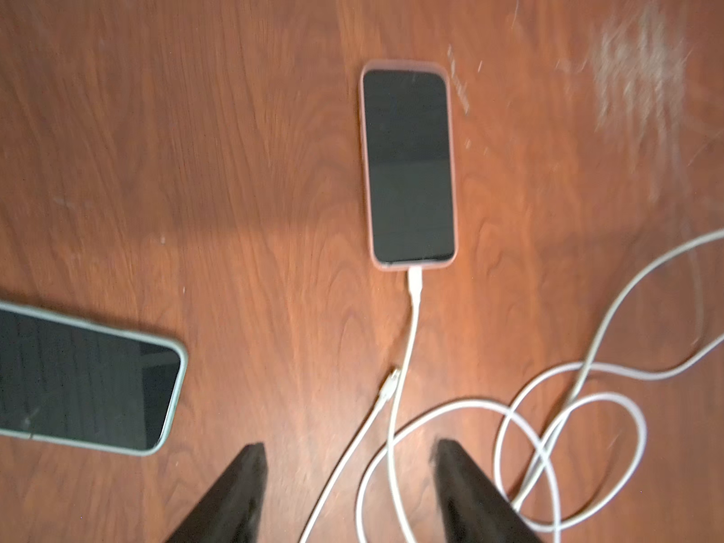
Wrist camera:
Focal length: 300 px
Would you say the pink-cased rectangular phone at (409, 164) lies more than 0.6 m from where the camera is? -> No.
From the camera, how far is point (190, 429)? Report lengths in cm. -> Approx. 21.3 cm.
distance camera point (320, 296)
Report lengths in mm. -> Approx. 234 mm.
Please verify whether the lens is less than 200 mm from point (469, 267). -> No.
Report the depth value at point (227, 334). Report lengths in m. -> Approx. 0.220 m.
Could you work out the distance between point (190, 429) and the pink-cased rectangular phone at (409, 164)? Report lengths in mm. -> Approx. 248 mm.
